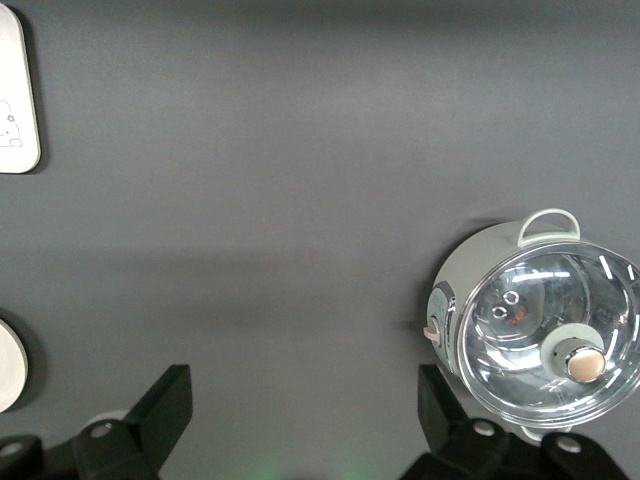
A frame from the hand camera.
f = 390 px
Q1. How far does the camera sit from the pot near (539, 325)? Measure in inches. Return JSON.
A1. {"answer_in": 20.8}

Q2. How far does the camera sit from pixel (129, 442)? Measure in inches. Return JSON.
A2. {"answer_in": 4.2}

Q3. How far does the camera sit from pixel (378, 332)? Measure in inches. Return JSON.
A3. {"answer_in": 24.0}

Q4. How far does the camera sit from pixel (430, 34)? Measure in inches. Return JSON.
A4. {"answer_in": 20.1}

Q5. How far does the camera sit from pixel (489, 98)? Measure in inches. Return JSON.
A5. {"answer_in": 20.8}

